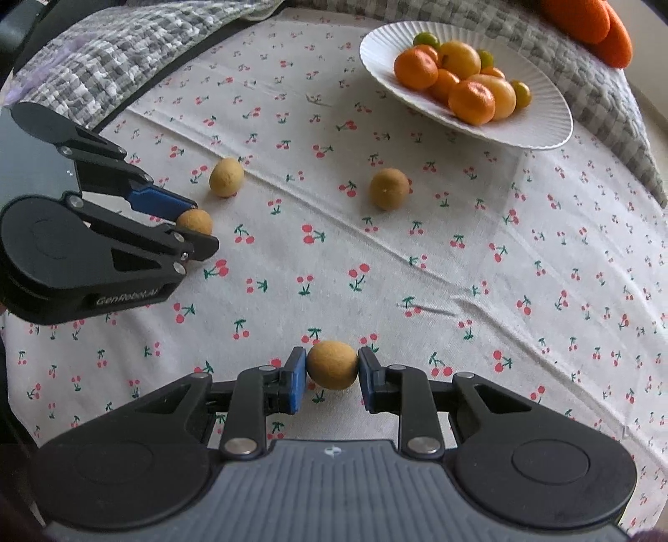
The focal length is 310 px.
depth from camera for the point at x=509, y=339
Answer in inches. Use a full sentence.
Measured from the camera, the point at x=509, y=339 is 7.1 in away.

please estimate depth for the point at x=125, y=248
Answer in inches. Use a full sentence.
The depth at the point at x=125, y=248 is 3.9 in.

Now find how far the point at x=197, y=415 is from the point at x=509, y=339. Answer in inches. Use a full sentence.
As the crow flies, the point at x=509, y=339 to the point at x=197, y=415 is 7.4 in.

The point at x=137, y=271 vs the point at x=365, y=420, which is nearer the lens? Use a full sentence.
Measured from the camera, the closer of the point at x=137, y=271 and the point at x=365, y=420 is the point at x=137, y=271.

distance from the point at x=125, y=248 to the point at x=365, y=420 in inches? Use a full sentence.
A string stretched from the point at x=125, y=248 to the point at x=365, y=420 would measure 5.8 in.

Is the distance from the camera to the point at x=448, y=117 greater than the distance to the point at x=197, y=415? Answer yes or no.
Yes.

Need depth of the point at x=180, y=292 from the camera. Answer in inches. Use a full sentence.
From where the picture was taken, the point at x=180, y=292 is about 7.5 in away.

